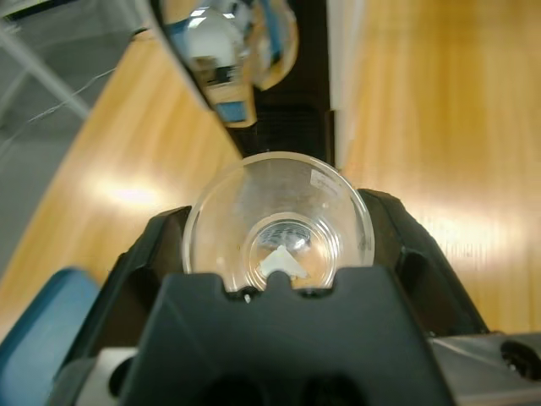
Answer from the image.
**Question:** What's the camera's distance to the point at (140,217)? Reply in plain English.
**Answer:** That's 12.1 inches.

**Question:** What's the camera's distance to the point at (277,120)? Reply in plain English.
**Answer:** That's 7.1 inches.

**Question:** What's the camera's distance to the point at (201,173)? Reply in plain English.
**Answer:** That's 12.3 inches.

